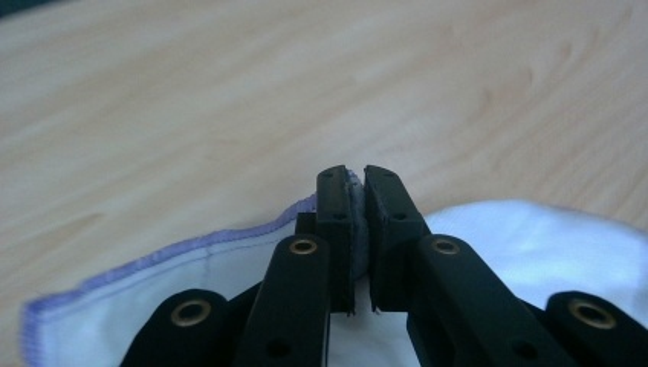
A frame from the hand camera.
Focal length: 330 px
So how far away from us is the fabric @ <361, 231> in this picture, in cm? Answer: 9.4 cm.
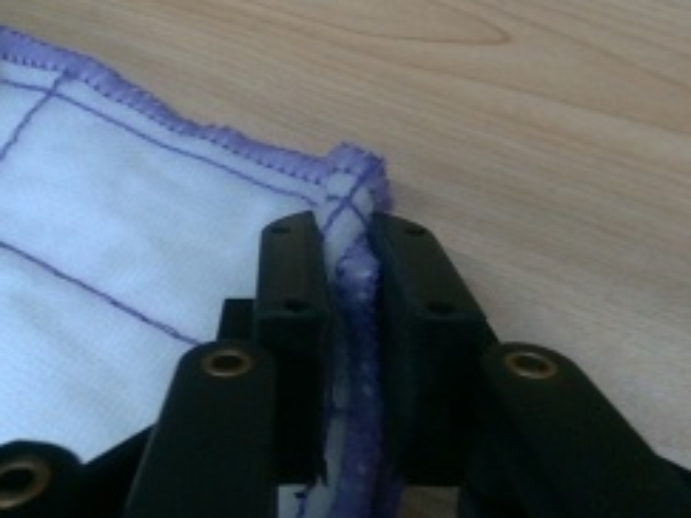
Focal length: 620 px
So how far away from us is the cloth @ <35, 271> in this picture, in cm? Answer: 9.5 cm.
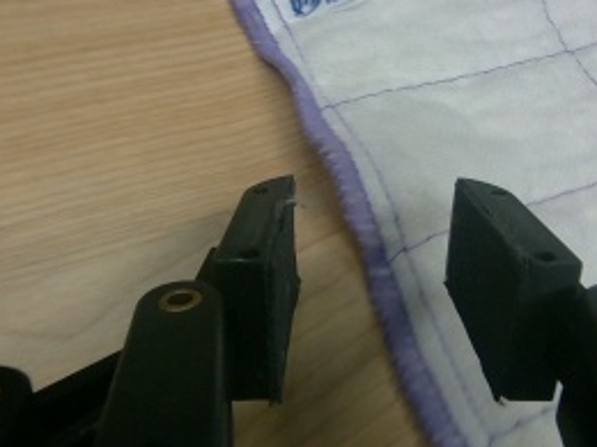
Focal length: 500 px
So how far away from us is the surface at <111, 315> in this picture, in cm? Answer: 11.1 cm.
